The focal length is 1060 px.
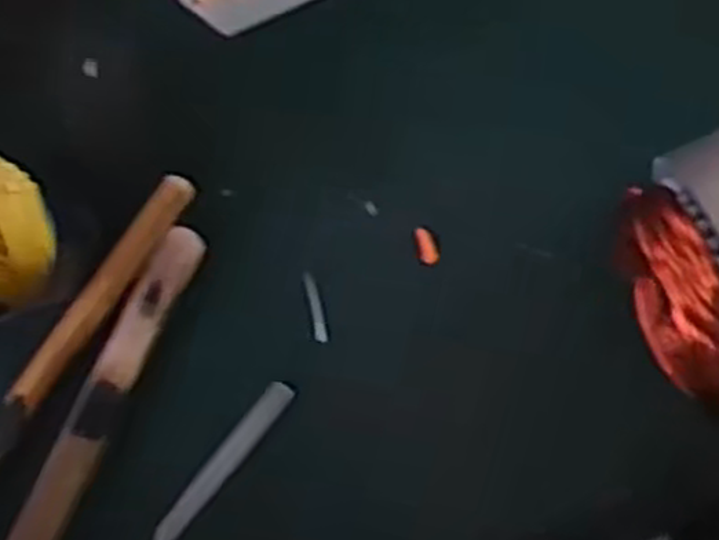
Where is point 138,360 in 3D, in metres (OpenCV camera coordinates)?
(-0.143, 0.058, 0.687)

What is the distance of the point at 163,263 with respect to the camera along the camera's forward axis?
2.231ft

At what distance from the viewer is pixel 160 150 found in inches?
26.45

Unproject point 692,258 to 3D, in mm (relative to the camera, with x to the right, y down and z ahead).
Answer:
(163, -6, 519)

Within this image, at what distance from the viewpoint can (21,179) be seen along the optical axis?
620mm

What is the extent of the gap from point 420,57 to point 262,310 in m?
0.188

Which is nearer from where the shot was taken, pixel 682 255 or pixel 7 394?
pixel 682 255

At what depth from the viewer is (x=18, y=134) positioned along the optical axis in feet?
2.055

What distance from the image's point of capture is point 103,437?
68.4 centimetres

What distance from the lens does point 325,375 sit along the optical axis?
687 mm

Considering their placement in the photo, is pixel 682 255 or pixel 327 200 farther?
pixel 327 200

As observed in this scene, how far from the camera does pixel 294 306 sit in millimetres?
673

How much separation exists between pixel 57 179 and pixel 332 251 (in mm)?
173

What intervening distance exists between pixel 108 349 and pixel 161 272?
0.061 meters

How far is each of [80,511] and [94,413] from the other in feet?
0.212

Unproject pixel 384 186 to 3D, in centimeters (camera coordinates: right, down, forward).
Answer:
(1.6, -5.3, 67.5)

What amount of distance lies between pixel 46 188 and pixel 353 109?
0.628ft

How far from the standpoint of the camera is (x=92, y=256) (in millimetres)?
676

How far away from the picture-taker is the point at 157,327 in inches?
27.01

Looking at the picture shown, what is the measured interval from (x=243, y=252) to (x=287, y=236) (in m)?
0.031
